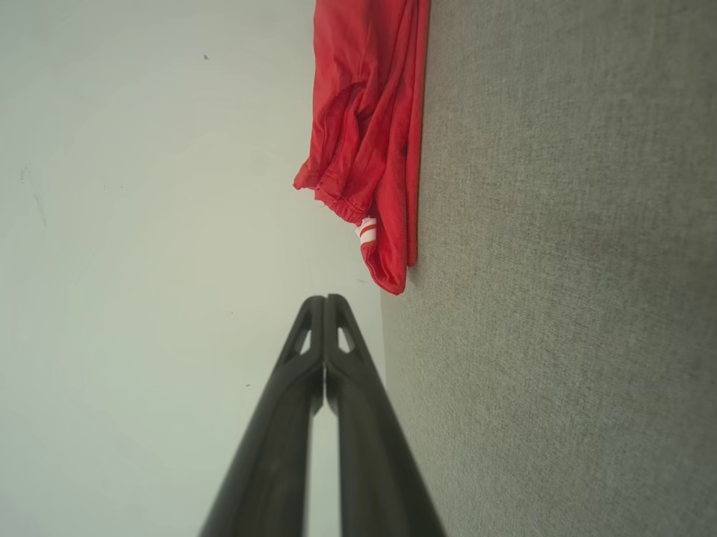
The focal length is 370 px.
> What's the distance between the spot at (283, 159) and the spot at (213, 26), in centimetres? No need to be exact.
18 centimetres
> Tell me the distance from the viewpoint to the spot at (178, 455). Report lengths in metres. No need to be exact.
0.69 metres
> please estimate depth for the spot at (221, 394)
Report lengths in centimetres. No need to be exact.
66 centimetres
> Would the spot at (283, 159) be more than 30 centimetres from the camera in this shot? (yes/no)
yes
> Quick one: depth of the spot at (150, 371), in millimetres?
614 millimetres
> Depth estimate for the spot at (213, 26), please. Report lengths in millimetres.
435 millimetres
